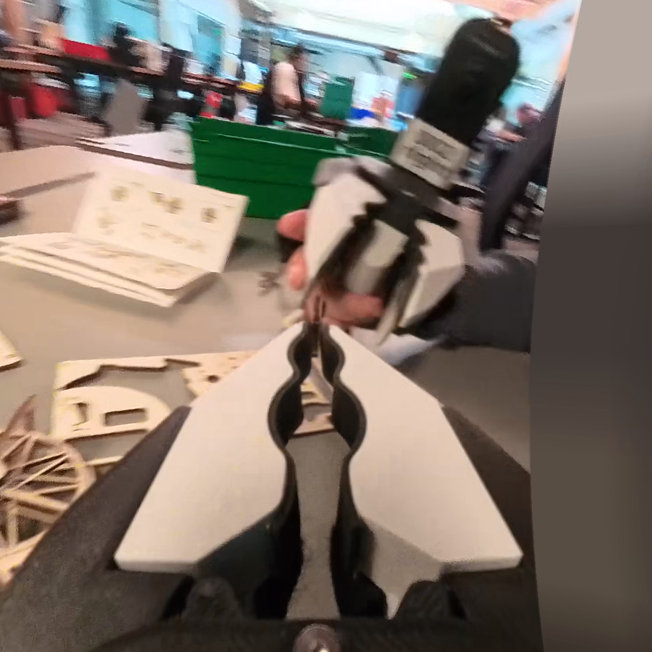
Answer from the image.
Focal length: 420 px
Please give distance of point (411,348) from the counter at (51,318). A rough figure will do.
28cm
what is distance of point (411,348) to the camera
A rough figure will do.
36cm
In this picture, how far from the camera is the counter at (51,318)? A rough figure will do.
30cm
Which would the camera see as farther away: point (178,105) or point (172,256)?
point (178,105)
